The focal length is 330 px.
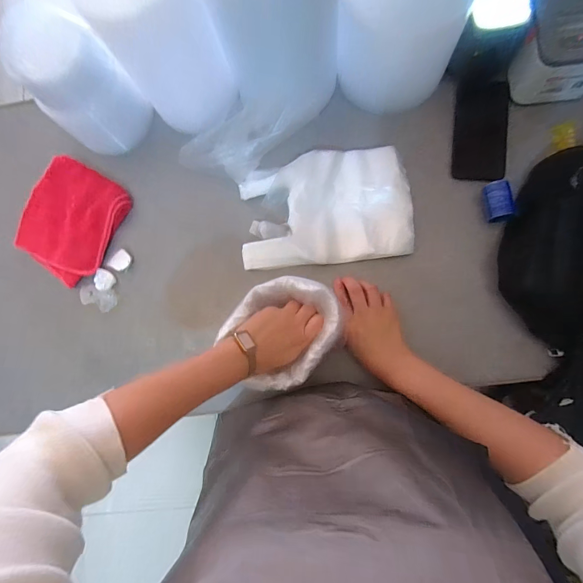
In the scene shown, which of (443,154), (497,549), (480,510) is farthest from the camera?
(443,154)

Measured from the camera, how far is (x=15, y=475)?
242mm

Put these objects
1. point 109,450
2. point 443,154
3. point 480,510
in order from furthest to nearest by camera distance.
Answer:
point 443,154
point 109,450
point 480,510

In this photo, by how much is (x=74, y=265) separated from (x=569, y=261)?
0.732 meters

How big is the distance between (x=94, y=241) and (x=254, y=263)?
0.269 metres

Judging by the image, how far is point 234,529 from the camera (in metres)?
0.204

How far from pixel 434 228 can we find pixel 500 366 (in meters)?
0.217

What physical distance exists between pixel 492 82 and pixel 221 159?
1.409 ft

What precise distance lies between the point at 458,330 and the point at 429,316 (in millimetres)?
42

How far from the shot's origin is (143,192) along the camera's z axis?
0.578m

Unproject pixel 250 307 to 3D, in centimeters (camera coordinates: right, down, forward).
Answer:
(-5.5, 2.2, 44.5)

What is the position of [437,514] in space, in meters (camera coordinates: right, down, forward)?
(0.090, 0.138, 0.205)

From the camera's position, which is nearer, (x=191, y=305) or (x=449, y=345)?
(x=449, y=345)

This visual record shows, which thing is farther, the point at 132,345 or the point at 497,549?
the point at 132,345

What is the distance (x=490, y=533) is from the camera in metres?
0.192

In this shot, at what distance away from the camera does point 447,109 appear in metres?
0.523

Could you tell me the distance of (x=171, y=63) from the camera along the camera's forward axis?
19.14 inches

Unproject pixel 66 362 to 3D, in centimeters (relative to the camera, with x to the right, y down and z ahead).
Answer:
(-35.3, 11.2, 52.1)

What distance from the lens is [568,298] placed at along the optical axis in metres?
0.432

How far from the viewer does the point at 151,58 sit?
1.554ft

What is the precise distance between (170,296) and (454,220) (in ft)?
1.510

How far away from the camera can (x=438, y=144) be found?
0.523 m

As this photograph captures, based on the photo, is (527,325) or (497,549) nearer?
(497,549)
